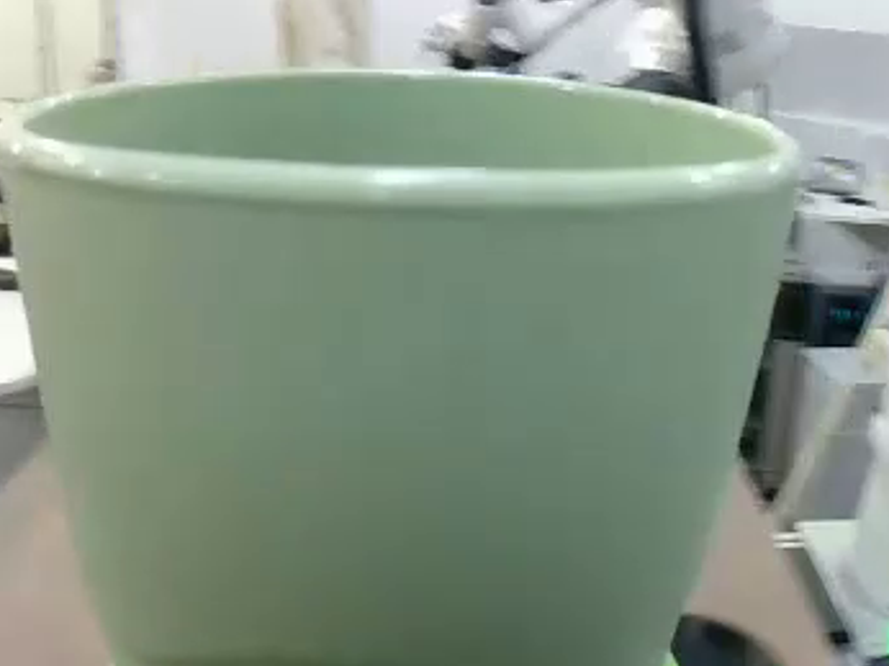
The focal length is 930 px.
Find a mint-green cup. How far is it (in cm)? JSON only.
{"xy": [399, 345], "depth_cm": 6.0}
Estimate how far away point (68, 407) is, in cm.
7.3
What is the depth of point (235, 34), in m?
3.111
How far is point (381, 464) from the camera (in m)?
0.064
